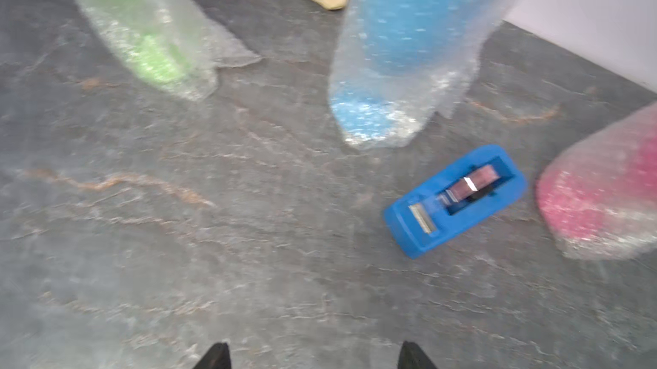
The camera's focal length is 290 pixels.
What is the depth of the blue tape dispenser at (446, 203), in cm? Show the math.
Physical size ≈ 12.2 cm
Endpoints: (393, 235), (514, 164)
Size in pixels = √((514 - 393)² + (235 - 164)²) = 140 px
Depth = focal length × physical size / size in pixels = 290 × 12.2 / 140 = 25.3 cm
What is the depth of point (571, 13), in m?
0.372
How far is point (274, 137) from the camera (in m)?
0.304
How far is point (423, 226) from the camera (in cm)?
24.0
